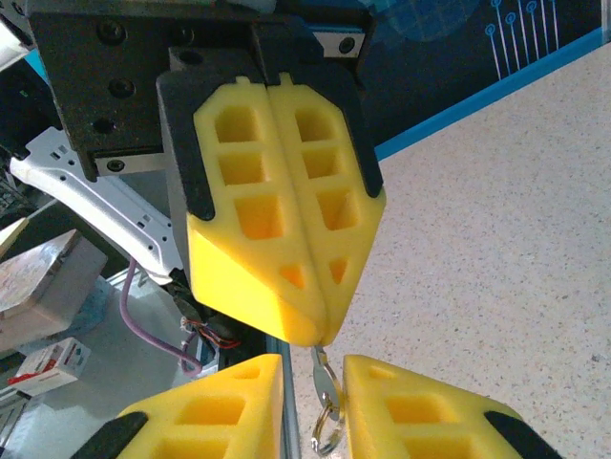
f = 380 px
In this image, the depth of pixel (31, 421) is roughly 62.5 centimetres.
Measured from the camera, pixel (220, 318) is 48.4 centimetres away.
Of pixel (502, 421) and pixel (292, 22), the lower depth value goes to pixel (502, 421).
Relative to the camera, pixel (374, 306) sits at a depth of 46.1 centimetres.
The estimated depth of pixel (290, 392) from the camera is 42.8 centimetres.
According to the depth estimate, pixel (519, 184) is 48.9 centimetres from the camera.
